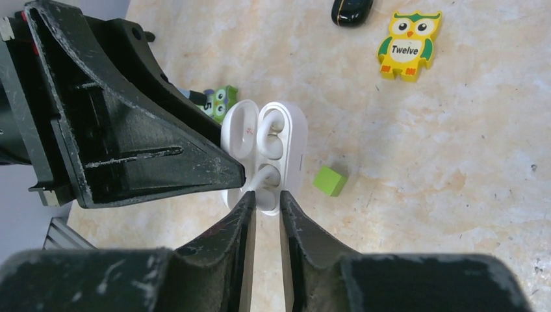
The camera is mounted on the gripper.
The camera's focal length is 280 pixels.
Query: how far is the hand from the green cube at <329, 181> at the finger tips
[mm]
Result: 163 mm
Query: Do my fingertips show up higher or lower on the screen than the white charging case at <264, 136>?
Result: lower
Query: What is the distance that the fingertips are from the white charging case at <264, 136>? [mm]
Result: 33 mm
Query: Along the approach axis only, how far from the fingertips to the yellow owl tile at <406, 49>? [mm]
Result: 191 mm
